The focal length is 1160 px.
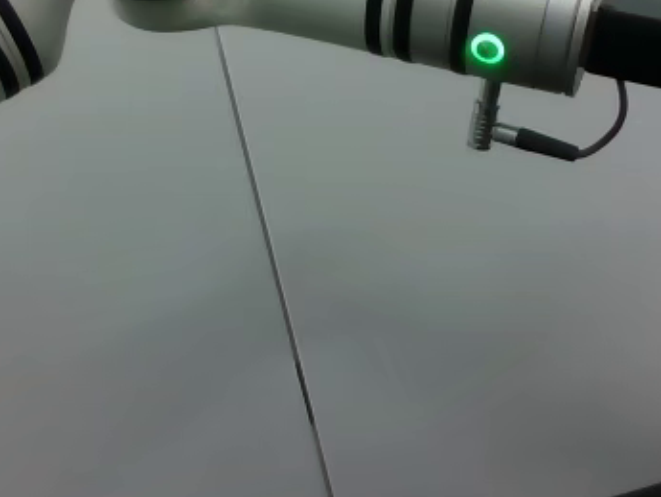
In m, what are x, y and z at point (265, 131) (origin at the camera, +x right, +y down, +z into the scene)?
(-0.045, -0.081, 0.801)

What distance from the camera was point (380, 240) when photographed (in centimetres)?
81.8

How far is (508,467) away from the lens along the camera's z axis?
2.731 ft

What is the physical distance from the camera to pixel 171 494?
780 millimetres

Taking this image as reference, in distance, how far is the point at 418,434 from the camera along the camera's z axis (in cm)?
81.8

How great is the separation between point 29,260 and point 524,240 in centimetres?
34.7

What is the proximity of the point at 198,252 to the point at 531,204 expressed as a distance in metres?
0.25

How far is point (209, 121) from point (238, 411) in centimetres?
19.8

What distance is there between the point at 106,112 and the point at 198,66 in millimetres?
70

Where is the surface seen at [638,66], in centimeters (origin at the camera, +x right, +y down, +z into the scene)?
(13.0, -7.7, 48.7)

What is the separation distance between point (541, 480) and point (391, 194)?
9.01 inches

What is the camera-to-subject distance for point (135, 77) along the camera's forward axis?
0.78 meters

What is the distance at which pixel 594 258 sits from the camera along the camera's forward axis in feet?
2.81

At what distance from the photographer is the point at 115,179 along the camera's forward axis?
2.542 feet

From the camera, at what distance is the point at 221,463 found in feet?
2.58

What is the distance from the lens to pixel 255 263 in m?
0.80

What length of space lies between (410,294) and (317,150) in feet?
0.40

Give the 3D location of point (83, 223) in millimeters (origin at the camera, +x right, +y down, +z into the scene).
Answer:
(-164, -17, 770)
